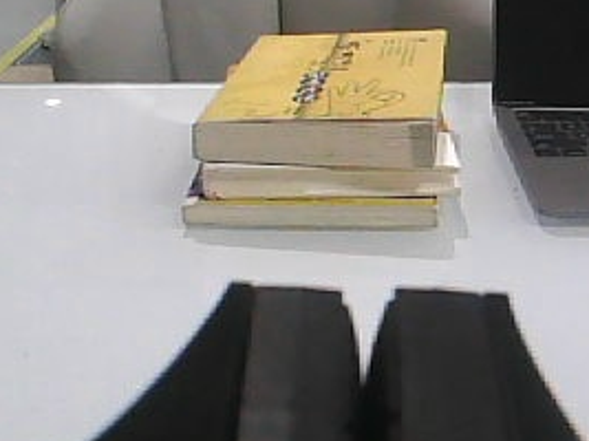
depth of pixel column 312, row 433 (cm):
9.2
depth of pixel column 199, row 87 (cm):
92.3
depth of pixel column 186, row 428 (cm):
9.0
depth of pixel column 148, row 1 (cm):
113.8
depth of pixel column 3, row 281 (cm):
60.5
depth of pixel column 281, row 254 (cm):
62.3
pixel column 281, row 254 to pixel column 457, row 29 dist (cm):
54.6
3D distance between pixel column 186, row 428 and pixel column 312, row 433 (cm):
1.0
